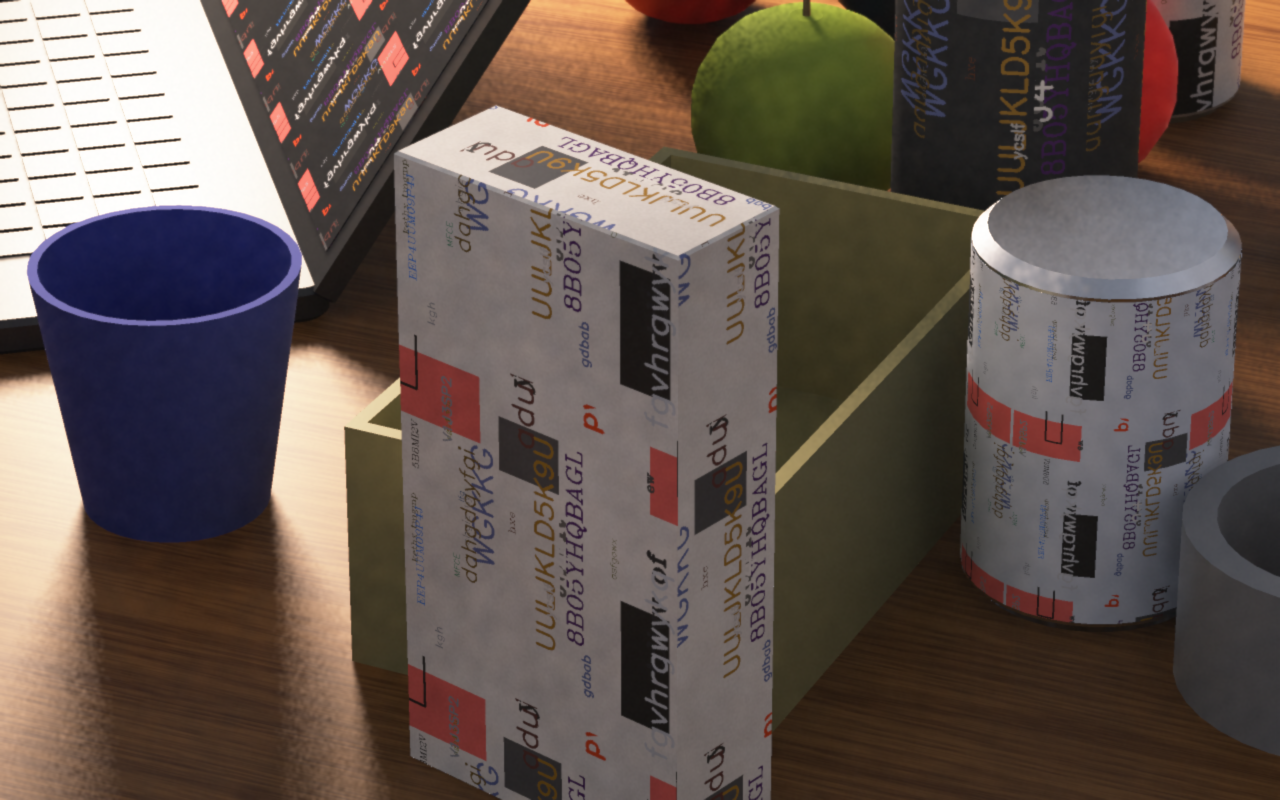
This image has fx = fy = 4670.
Q1. What is the depth value of the cup located at (169, 385) (metres)? Answer in a sentence.
A1. From where the picture was taken, the cup located at (169, 385) is about 1.32 m away.

Q2. What depth would a depth sensor at the camera report for the can located at (1093, 395) (metres)? Answer in a sentence.
A2. The depth at the can located at (1093, 395) is 1.27 m.

Q3. Is pixel (463, 19) or the box located at (585, 467) the nearer one? Answer in a sentence.
A3. Measured from the camera, the closer of pixel (463, 19) and the box located at (585, 467) is the box located at (585, 467).

Q4. Could you figure out which of pixel (66, 244) and pixel (751, 501) is farther away? Answer in a sentence.
A4. Ranking pixel (66, 244) and pixel (751, 501) by depth, the farther comes out as pixel (66, 244).

Q5. What's the range from the camera to pixel (803, 170) (metres)? Answer in a sentence.
A5. As far as I can tell, pixel (803, 170) is 1.50 m from the camera.

